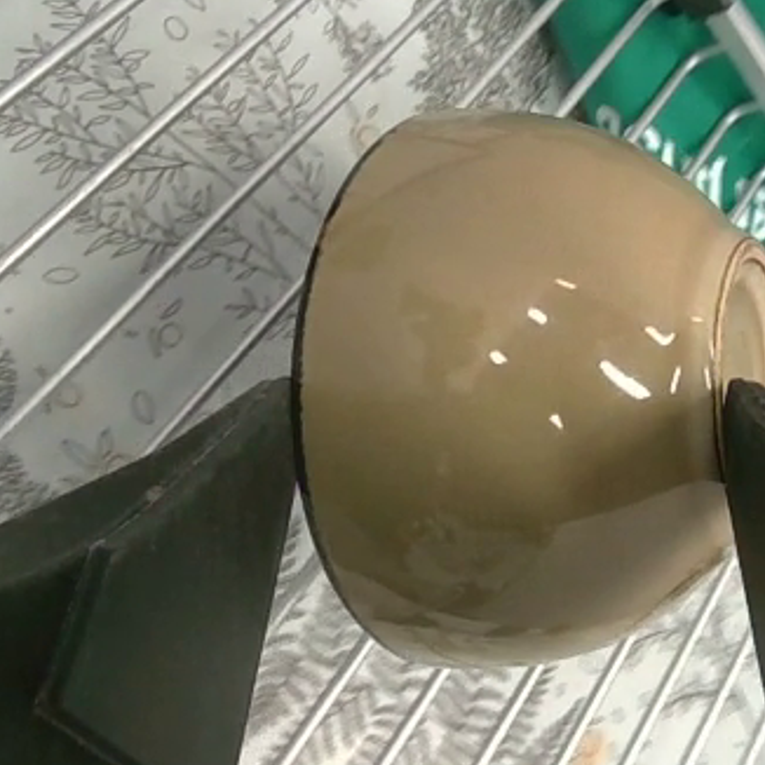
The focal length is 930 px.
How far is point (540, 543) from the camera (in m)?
0.14
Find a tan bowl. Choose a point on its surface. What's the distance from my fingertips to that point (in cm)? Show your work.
Where the fingertips would meet: at (513, 403), depth ≈ 14.9 cm
Tan bowl: at (533, 310), depth ≈ 14.0 cm
Ahead = object depth − fingertip depth = 14.0 − 14.9 = -0.9 cm
Right of the fingertips ≈ 0.3 cm
Down from the fingertips ≈ -1.5 cm
Distance = √(ahead² + right² + down²) = √((-0.9)² + 0.3² + (-1.5)²) = 1.8 cm
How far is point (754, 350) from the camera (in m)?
0.17
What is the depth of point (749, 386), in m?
0.14
